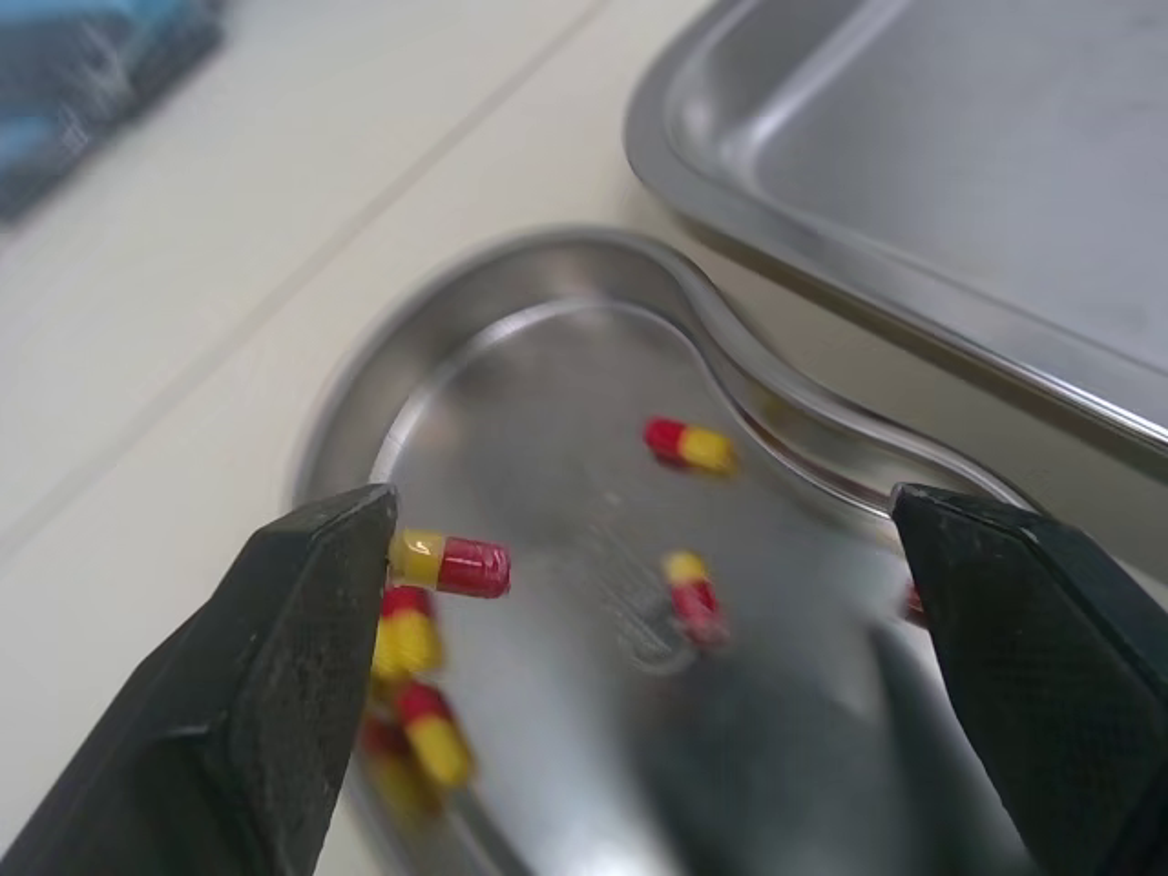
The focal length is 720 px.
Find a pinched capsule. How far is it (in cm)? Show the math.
Position in the image: (676, 442)
Edge pixels: (645, 435), (734, 457)
Size in pixels = sqrt((734 - 645)**2 + (457 - 435)**2) = 92 px
Physical size ~ 2.0 cm
Distance = focal length * physical size / size in pixels = 720 * 2.0 / 92 = 15.7 cm
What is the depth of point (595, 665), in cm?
14.1
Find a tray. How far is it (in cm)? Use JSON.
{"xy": [805, 749], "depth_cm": 11.9}
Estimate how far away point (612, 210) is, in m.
0.197
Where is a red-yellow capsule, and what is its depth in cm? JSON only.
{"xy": [435, 561], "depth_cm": 10.9}
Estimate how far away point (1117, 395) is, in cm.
10.8
